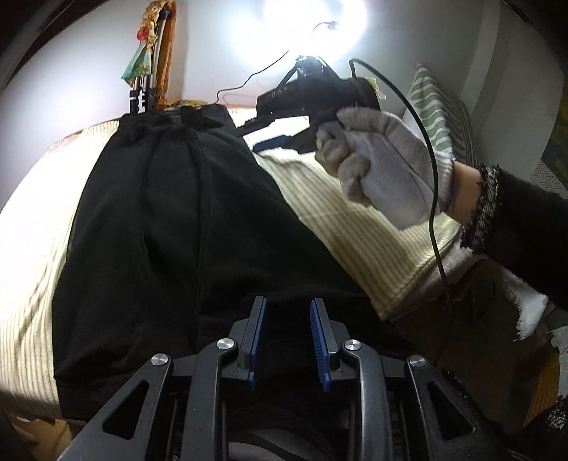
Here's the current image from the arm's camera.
Operator: Where in the image can you see a striped bed cover?
Robot: (349, 230)
Operator: How far back from the lens is the spot at (171, 377)?
Robot: 6.1 centimeters
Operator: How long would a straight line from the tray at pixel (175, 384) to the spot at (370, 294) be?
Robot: This photo doesn't show any tray.
Operator: Give a pixel on the long black garment, and its distance along the optical axis in cm.
Robot: (170, 226), 15.9 centimeters
Operator: Do you see a striped pillow anywhere? (yes/no)
Robot: Yes
Operator: Of the spot at (142, 197) and the spot at (323, 203), which has the smaller depth?
Robot: The spot at (142, 197)
